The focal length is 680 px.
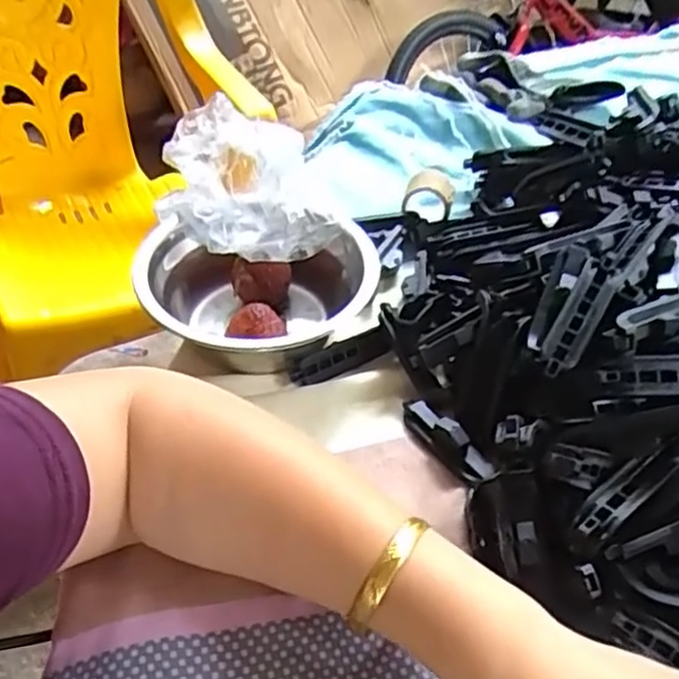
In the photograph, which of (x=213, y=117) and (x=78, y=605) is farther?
(x=213, y=117)

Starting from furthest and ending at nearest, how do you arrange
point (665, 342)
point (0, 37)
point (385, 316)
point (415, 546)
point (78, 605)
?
point (0, 37) > point (385, 316) > point (665, 342) > point (78, 605) > point (415, 546)

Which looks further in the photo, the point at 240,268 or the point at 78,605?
the point at 240,268

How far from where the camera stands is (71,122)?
53.36 inches

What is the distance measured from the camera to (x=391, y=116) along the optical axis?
615mm

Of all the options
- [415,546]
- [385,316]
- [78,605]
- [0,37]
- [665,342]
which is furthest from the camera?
[0,37]

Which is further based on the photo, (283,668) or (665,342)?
(665,342)

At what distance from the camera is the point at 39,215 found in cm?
130.5

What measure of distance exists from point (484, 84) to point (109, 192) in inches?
37.84

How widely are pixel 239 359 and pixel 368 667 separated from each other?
18.5 cm

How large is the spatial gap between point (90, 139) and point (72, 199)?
0.384 feet

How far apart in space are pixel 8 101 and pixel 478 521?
51.48 inches

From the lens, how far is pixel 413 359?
0.385 meters

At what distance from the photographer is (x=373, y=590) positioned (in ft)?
0.808

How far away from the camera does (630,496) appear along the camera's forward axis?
0.987 ft

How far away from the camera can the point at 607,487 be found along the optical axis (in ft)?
1.001

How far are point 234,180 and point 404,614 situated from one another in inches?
11.10

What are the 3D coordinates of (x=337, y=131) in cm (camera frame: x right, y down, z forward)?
(-0.4, -16.2, 60.6)

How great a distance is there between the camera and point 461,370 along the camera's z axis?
1.251ft

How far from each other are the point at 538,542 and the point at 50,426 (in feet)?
0.714

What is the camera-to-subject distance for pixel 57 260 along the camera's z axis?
1.329 metres

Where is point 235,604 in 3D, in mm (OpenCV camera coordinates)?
(-47, 123, 288)

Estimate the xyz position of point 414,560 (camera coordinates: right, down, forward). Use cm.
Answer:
(2.8, 8.6, 24.6)
